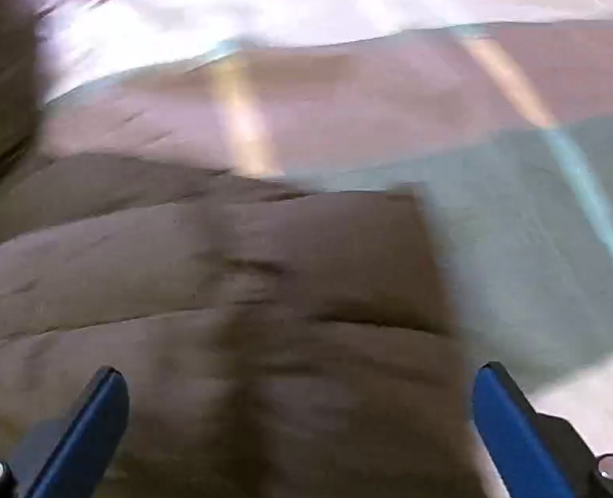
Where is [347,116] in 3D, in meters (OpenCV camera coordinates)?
(0.028, -0.092, 0.327)

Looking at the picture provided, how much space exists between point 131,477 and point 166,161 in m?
0.199

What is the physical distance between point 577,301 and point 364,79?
219mm

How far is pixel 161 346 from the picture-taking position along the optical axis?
6.29 inches

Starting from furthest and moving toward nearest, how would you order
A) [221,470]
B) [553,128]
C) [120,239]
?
1. [553,128]
2. [120,239]
3. [221,470]

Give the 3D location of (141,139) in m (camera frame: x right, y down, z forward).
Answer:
(-0.110, -0.073, 0.304)

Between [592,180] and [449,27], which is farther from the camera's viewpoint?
[449,27]

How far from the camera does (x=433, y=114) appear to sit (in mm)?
336

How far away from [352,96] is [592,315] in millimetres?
224

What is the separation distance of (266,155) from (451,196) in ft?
0.399

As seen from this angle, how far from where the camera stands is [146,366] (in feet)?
0.512

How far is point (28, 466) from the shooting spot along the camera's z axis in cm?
7.3

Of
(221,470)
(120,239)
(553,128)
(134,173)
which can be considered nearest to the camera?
(221,470)

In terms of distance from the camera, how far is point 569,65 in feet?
1.254

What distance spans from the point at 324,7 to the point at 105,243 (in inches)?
12.24

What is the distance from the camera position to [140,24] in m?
0.367

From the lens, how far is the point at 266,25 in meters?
0.372

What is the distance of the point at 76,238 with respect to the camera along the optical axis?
0.183 m

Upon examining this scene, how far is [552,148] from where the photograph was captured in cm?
33.0

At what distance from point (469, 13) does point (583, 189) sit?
20.6 cm

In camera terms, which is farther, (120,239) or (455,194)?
(455,194)

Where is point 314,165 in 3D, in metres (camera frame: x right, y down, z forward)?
(0.005, -0.052, 0.304)

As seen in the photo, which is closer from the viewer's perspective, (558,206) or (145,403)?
(145,403)
